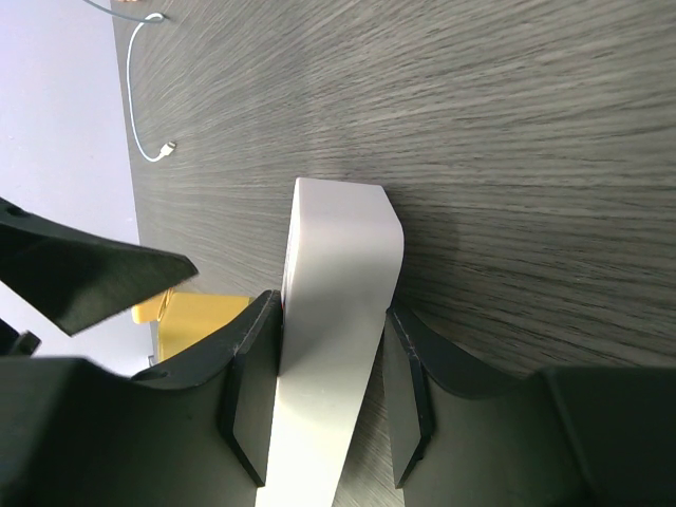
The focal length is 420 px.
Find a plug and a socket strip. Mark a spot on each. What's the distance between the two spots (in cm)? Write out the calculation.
Plug: pixel (168, 149), depth: about 42.6 cm
Socket strip: pixel (336, 318), depth: about 12.4 cm
Offset in the image plane: about 21.7 cm
Depth offset = 42.6 - 12.4 = 30.2 cm
Straight-line distance = sqrt(offset in the image plane^2 + depth offset^2) = sqrt(21.7^2 + 30.2^2) = 37.2 cm
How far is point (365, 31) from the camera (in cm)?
15.1
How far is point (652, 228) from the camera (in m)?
0.085
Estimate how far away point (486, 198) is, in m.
0.117
